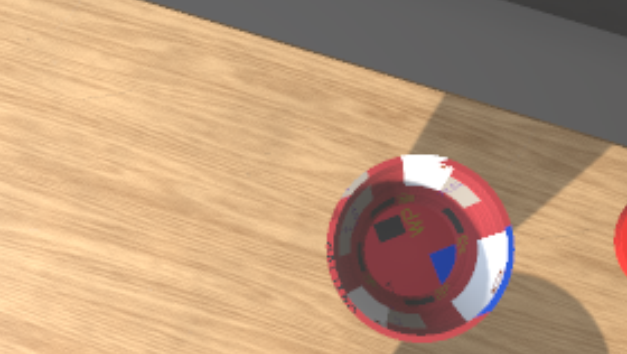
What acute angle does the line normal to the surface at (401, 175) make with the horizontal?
About 12°
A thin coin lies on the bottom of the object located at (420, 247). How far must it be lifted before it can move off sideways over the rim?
About 8.3cm
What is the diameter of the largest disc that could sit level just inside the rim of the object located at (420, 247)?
About 9.2cm
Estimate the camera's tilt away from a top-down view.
About 5°
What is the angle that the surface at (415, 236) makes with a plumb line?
About 90°
